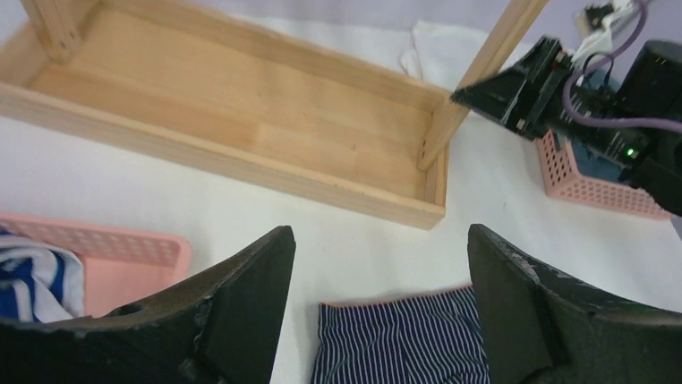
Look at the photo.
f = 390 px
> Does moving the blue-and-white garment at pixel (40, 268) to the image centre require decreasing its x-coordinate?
no
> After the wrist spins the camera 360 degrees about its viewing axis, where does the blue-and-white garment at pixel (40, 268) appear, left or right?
left
